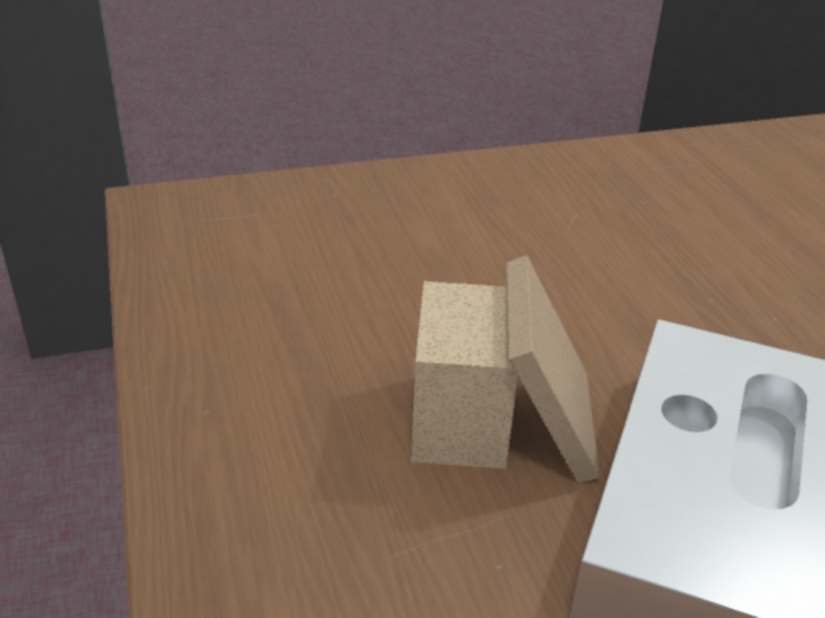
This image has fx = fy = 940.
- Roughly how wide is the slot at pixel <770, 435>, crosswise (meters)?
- 0.03 m.
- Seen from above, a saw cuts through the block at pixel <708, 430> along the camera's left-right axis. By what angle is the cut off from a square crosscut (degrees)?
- 20°.
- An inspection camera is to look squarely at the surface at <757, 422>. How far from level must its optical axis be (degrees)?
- 90°.
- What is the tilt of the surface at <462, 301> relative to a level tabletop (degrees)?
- 0°.
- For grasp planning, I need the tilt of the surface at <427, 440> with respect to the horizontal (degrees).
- 90°.
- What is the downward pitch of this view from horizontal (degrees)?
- 36°.
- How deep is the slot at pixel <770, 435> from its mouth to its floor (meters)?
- 0.02 m.
